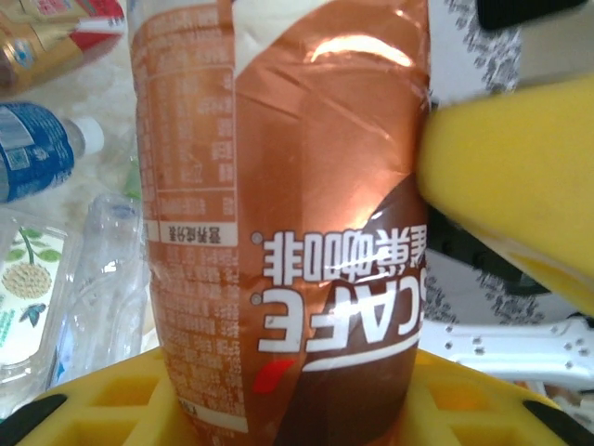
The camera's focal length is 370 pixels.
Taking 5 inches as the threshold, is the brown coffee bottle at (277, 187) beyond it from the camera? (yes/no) no
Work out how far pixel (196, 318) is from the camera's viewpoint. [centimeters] It's about 6.2 centimeters away.
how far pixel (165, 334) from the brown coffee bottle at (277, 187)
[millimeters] approx 36 millimeters
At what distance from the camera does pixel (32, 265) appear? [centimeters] Roughly 21.5 centimeters from the viewpoint.
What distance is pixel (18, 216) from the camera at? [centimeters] About 22.2 centimeters.
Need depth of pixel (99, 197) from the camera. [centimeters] 31.6 centimeters or so.
